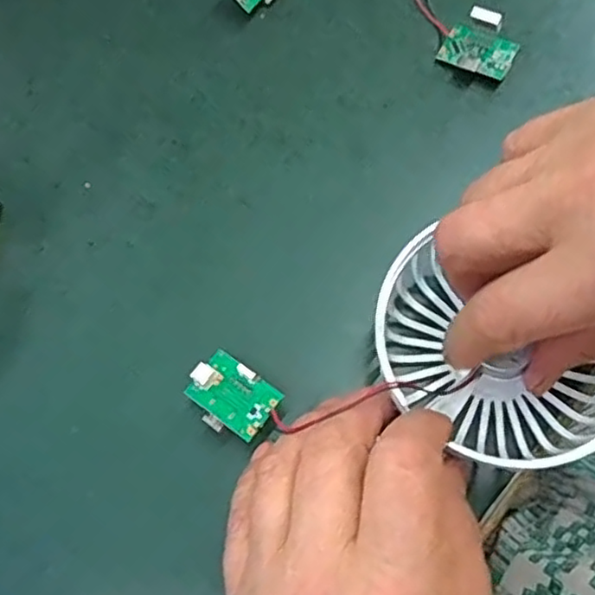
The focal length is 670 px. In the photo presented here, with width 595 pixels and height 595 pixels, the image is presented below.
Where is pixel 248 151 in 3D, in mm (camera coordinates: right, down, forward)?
(-20, -60, 282)

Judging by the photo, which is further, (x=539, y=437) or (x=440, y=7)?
(x=440, y=7)

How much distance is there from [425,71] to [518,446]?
0.17 metres

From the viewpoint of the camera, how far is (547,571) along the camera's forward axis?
0.966 feet

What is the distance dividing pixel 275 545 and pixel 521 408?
0.348 ft

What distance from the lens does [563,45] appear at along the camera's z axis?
29.3 centimetres

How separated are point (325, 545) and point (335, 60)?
21.1cm

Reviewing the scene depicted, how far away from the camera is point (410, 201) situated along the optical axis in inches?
10.63

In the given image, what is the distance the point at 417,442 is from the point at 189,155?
16.2 centimetres

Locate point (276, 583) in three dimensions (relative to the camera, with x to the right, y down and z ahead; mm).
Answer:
(-6, 76, 174)

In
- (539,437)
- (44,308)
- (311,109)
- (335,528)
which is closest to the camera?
(335,528)

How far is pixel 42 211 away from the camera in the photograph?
0.900 feet

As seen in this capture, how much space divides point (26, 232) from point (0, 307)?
0.03m

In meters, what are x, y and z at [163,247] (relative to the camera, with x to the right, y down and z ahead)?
(-0.053, -0.019, 0.269)

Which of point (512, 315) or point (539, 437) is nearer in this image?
point (512, 315)

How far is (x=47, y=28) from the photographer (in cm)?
30.7

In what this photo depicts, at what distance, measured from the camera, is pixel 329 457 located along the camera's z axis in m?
0.19

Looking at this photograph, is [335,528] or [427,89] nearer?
[335,528]

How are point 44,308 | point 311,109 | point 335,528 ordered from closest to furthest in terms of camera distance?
point 335,528 < point 44,308 < point 311,109

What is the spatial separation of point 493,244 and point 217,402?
0.349 feet

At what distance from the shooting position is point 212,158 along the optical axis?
28.1 cm

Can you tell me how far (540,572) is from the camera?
30.0cm

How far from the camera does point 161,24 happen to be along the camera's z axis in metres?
0.31
